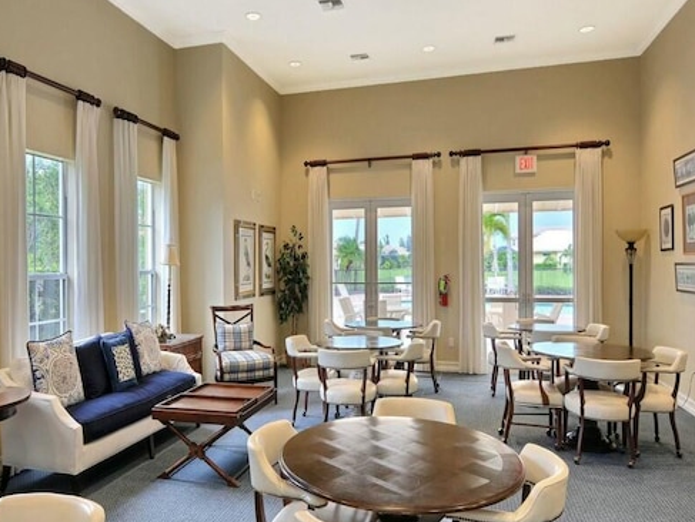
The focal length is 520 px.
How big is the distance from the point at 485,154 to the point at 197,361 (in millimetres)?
4958

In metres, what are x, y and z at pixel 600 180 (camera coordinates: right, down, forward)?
(3.39, -1.09, 7.28)

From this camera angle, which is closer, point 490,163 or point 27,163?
point 27,163

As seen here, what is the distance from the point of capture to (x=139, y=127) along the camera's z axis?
5.73 m

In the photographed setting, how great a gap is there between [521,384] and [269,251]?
4260mm

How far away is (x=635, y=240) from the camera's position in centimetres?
679

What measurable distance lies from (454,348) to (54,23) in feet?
20.7

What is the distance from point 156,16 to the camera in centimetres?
581

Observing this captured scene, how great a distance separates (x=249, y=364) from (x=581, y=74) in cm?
595

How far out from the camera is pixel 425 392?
6.50 metres

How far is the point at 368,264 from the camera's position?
814 centimetres

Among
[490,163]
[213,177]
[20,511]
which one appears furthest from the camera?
[490,163]

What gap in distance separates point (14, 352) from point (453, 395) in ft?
15.4

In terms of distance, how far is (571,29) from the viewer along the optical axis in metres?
6.62

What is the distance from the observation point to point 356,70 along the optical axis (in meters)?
7.78

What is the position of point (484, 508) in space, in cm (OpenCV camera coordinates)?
(49, 89, 189)

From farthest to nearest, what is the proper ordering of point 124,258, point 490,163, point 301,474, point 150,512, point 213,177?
point 490,163
point 213,177
point 124,258
point 150,512
point 301,474

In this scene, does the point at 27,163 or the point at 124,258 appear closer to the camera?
the point at 27,163

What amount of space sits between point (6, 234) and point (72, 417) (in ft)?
4.93

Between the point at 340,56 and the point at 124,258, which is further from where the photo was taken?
the point at 340,56

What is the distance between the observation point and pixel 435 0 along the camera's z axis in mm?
5776

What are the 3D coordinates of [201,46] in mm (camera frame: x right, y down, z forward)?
(-1830, -2687, 6400)

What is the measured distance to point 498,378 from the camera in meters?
7.23
